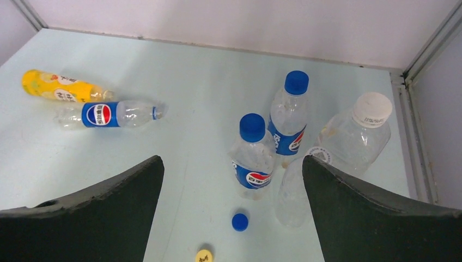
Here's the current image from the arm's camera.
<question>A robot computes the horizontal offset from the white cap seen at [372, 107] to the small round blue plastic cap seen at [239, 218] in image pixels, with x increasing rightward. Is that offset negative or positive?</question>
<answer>negative</answer>
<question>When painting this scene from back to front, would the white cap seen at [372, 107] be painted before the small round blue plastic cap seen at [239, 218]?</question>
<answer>no</answer>
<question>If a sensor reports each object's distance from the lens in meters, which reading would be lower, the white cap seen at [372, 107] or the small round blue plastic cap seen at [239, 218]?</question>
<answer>the white cap</answer>
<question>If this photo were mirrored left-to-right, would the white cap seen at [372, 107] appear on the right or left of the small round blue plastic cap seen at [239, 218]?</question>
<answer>left</answer>
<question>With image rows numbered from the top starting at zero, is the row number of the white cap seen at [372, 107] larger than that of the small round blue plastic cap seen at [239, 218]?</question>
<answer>no</answer>
